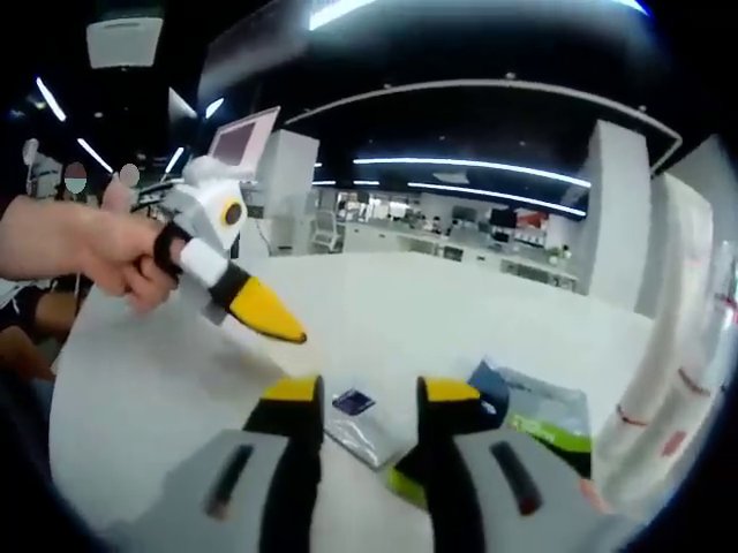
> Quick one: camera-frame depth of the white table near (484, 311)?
Maybe 0.374 m.
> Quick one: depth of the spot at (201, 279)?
Maybe 0.128 m.
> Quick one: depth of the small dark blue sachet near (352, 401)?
Maybe 0.147 m.
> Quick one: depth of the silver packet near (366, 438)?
Maybe 0.116 m.
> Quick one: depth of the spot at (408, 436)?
Maybe 0.120 m.
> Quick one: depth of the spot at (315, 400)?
Maybe 0.090 m.
